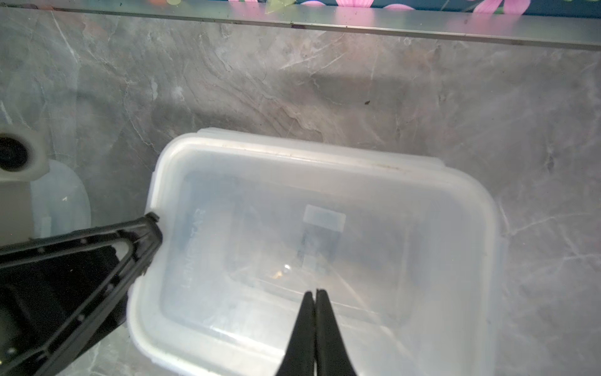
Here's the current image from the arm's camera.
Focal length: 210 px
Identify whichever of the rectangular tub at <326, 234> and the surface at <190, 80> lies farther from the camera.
the surface at <190, 80>

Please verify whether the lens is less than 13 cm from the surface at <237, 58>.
no

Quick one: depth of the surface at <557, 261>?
14.4 cm

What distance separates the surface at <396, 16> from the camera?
18.5 cm

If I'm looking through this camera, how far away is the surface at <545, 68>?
15.8 cm

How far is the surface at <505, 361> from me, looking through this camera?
14.4 cm

